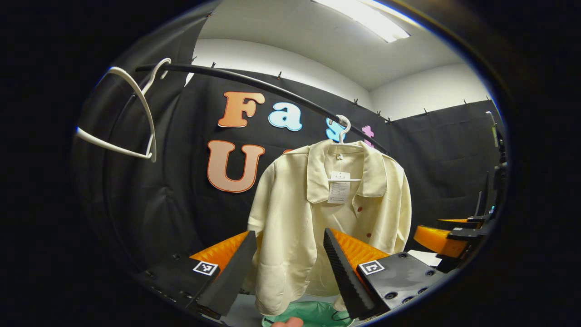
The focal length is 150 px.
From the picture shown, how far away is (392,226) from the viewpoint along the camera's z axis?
0.256 meters

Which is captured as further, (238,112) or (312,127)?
(312,127)

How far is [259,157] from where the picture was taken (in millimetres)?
801

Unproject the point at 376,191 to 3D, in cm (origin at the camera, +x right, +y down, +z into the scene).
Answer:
(19.0, 6.5, 27.7)

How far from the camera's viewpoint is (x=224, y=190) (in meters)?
0.732

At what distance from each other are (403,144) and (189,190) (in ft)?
5.320

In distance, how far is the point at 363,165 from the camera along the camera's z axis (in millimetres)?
305

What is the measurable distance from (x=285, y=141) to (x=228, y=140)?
0.336 metres

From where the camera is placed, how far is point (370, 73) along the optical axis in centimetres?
160.6

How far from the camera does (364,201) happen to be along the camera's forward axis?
318 millimetres

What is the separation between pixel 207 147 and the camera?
2.404ft

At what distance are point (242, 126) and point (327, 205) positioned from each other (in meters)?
0.698

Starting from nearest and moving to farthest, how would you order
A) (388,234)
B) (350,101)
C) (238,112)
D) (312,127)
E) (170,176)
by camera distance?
(388,234) → (170,176) → (238,112) → (312,127) → (350,101)

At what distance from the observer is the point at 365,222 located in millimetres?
306

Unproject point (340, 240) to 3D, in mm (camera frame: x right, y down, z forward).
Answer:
(49, 82, 118)

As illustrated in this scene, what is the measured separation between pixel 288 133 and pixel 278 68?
3.281 ft

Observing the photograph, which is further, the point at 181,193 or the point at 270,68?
the point at 270,68

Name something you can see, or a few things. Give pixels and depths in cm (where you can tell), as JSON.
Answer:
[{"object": "empty white hanger", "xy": [131, 113]}, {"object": "cream shirt", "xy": [313, 217], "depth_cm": 32.6}, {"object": "green laundry hamper", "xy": [313, 316]}, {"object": "black rail", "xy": [273, 91], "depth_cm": 24.7}]
